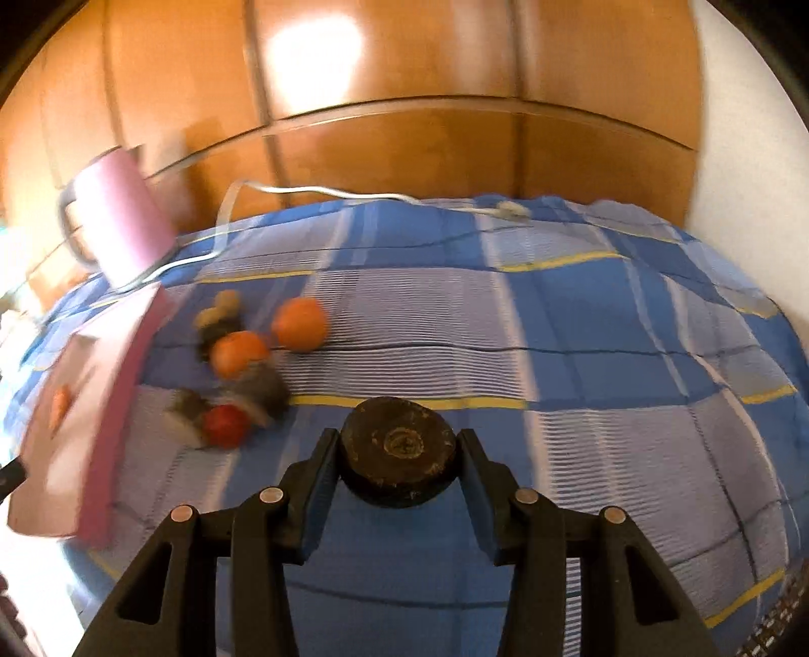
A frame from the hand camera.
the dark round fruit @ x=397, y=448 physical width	4.0 centimeters
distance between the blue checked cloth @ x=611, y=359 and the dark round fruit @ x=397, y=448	17.5 centimeters
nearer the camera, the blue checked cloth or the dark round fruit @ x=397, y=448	the dark round fruit
